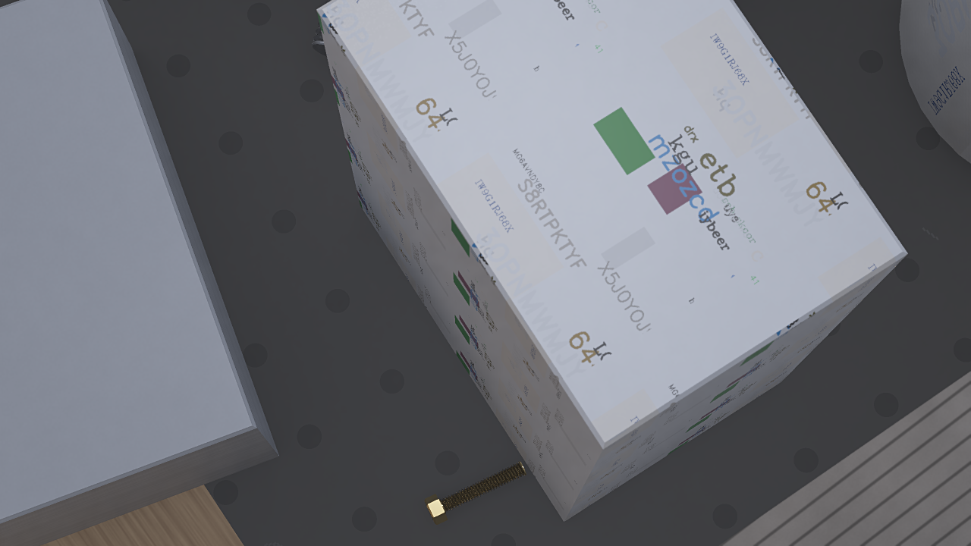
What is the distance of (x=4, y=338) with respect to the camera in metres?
0.490

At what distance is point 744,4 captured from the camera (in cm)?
57.0

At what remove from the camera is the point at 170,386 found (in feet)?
1.603

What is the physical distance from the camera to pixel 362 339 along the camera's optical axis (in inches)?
21.72

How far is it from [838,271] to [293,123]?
0.690 feet

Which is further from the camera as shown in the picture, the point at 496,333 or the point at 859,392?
the point at 859,392

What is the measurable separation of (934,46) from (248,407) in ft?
0.616

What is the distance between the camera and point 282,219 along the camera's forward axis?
0.558 metres

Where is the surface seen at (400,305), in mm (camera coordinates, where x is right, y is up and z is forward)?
(-22, -8, 553)

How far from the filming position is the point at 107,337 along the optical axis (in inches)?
19.32

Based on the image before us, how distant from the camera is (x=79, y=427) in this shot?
1.597 ft

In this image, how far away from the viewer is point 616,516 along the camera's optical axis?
54.4 centimetres

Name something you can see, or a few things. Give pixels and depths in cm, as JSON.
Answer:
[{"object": "bolt", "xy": [471, 492], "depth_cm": 53.9}]

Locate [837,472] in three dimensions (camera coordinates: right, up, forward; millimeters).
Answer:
(197, -111, 1213)

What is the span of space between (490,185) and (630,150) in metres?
0.026

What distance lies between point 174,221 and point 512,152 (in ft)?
0.421

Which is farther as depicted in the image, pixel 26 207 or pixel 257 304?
pixel 257 304

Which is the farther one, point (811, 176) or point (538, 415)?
point (538, 415)
